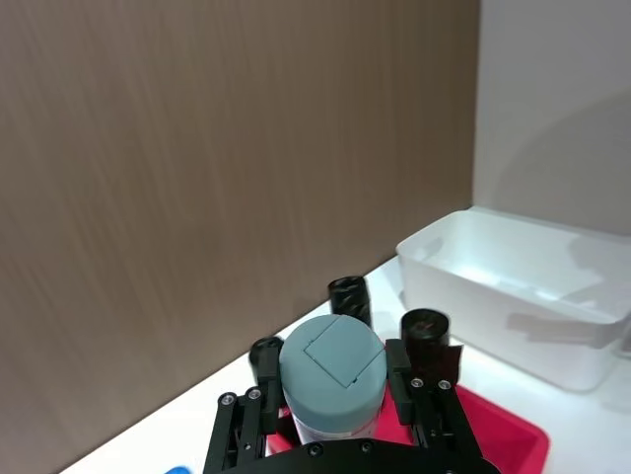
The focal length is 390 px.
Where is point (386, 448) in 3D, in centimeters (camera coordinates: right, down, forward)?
(2.5, 7.8, 13.9)

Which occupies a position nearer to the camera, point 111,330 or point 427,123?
point 111,330

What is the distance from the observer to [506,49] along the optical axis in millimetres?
790

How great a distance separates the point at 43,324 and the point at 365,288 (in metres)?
0.350

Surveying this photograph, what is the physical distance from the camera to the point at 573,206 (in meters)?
0.798

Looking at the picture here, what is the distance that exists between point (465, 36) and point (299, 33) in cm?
43.7

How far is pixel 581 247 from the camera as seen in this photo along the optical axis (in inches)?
22.07

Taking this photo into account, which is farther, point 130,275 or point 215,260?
point 215,260

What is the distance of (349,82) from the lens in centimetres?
61.2

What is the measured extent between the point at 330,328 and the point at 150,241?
0.348 metres

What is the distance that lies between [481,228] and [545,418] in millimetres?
322

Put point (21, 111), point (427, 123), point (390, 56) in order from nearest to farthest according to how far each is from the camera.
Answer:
point (21, 111) < point (390, 56) < point (427, 123)

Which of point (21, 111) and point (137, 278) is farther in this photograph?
point (137, 278)

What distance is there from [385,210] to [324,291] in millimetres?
196

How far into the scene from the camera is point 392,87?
68.0 centimetres

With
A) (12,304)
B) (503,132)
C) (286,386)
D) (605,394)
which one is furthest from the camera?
(503,132)

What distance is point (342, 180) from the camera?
25.77 inches

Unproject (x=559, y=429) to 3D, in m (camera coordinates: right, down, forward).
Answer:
(0.265, 0.215, 0.421)

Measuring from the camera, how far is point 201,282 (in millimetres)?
526

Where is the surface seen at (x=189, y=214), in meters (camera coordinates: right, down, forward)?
(-0.161, -0.022, 0.492)

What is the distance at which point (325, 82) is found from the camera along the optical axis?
581 mm

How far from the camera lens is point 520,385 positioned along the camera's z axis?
0.477 meters

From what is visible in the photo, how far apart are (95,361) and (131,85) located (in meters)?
0.321
